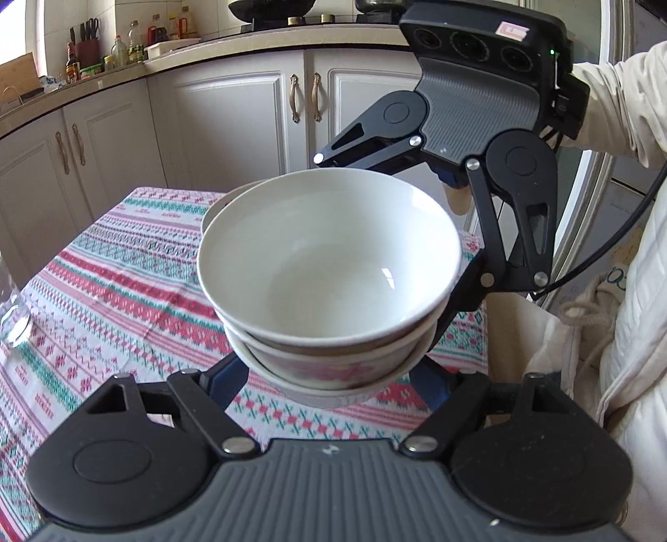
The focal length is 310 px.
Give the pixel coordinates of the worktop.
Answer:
(124,284)

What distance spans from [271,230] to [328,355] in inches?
3.25

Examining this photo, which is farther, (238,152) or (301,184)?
(238,152)

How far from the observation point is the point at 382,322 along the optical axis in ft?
0.460

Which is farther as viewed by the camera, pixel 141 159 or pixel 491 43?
pixel 141 159

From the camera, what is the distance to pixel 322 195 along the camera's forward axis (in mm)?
158

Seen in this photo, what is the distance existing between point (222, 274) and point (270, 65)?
0.831 m

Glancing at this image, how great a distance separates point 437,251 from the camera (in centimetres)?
12.9

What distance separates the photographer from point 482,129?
0.143m

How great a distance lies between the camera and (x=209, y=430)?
6.5 centimetres

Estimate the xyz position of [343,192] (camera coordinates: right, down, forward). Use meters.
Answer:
(0.007, -0.046, 0.157)

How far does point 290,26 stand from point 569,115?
0.830 meters

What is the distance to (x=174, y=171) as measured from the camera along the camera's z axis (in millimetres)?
1063

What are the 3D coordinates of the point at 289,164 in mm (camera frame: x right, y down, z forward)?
(-123, -356, 902)

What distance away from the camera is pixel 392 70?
25.22 inches

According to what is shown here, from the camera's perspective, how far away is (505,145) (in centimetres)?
13.5

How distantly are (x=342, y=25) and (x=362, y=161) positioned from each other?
64.9cm
